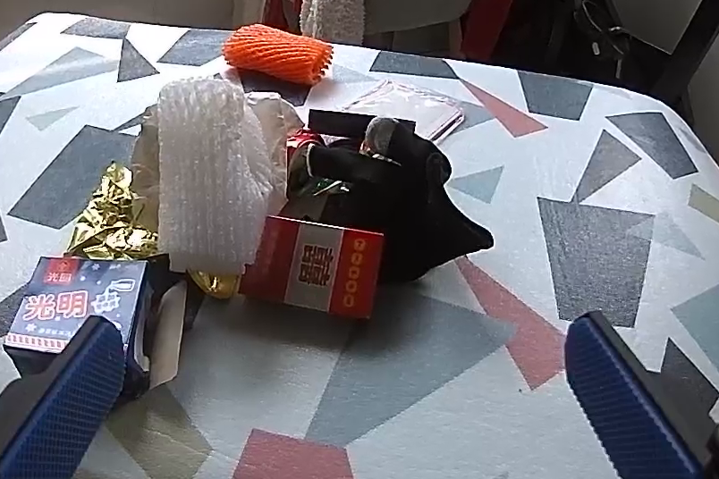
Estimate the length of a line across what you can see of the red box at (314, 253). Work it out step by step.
Actual size ≈ 5.6 cm
Endpoints: (304, 308), (321, 223)
Apparent size = √((321 − 304)² + (308 − 223)²) = 87 px
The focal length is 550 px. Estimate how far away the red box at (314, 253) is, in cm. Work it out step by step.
Depth = focal length × actual size ÷ apparent size = 550 × 5.6 ÷ 87 = 35.4 cm
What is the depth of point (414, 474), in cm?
26.9
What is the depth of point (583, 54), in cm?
121.1
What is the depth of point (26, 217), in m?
0.414
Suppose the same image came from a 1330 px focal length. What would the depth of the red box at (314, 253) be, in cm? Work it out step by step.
Depth = focal length × actual size ÷ apparent size = 1330 × 5.6 ÷ 87 = 85.6 cm
